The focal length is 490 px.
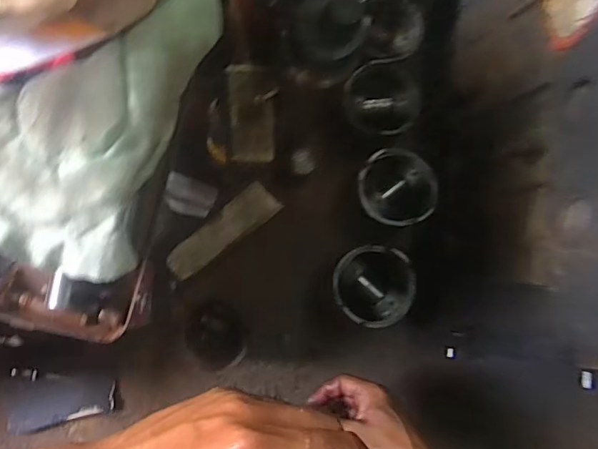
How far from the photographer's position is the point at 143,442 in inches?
7.67

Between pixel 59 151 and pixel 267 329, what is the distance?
0.474 metres

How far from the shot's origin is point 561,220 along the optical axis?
48.2cm

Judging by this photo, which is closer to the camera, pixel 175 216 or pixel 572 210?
pixel 572 210

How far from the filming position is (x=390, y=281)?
605 mm

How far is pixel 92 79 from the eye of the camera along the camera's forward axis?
0.747 feet

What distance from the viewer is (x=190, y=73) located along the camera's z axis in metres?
0.267

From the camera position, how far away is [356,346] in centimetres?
63.7

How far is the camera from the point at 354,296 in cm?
59.4

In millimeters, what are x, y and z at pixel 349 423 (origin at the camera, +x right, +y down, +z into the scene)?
(44, 188, 475)

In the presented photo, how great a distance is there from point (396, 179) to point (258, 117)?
0.238 metres

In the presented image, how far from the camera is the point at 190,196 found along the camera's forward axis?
626mm

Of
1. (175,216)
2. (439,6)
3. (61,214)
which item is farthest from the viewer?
(439,6)

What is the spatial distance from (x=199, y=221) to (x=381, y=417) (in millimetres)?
318

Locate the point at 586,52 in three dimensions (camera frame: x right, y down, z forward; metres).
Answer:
(0.247, -0.150, 0.481)

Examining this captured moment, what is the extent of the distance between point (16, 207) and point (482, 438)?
2.065 ft

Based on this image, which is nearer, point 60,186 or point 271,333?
point 60,186

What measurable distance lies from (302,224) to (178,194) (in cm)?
17.0

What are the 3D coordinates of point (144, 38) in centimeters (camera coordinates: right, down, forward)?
(-7.8, -9.3, 23.8)

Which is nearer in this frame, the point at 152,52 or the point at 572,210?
the point at 152,52

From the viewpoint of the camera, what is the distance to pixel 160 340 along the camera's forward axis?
608 millimetres

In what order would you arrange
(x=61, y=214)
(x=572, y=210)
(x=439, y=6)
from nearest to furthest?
(x=61, y=214), (x=572, y=210), (x=439, y=6)

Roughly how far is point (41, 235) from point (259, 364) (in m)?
0.453
